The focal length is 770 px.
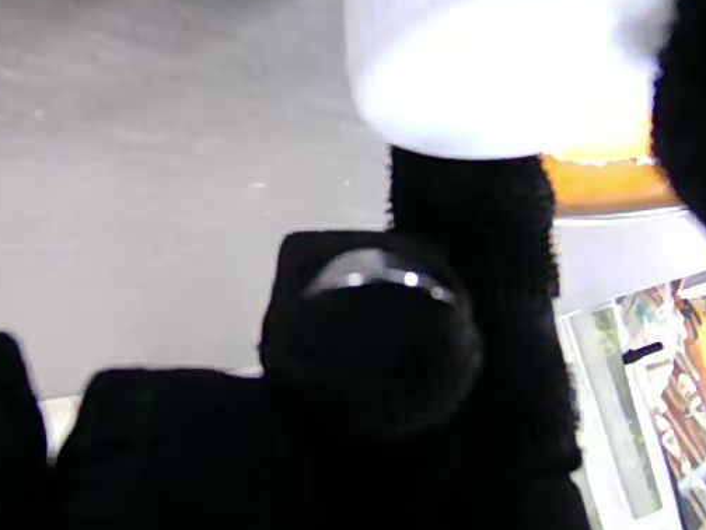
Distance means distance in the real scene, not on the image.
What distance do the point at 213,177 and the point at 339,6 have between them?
0.057 meters

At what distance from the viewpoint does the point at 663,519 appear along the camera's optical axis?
4.045 ft

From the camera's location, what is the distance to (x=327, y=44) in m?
0.114

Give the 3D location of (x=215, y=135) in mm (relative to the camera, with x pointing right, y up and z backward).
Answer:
(-25, 23, -133)

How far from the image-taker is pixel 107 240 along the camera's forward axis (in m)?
0.172

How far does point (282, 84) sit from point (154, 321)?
0.180m

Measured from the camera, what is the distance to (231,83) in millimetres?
116

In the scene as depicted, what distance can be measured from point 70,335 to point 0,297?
77 millimetres

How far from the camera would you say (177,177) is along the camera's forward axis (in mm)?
147

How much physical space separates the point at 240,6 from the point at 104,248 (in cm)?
9.8

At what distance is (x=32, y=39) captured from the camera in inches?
3.53

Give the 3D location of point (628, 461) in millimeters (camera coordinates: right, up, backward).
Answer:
(415, -300, -1238)

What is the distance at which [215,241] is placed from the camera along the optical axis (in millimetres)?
201

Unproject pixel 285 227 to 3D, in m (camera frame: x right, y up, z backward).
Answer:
(-0.019, 0.010, -0.205)

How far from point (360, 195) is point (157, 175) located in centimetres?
6.8

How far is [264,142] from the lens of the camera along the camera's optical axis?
5.63 inches

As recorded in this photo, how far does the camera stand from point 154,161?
0.447ft

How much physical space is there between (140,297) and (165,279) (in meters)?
0.021
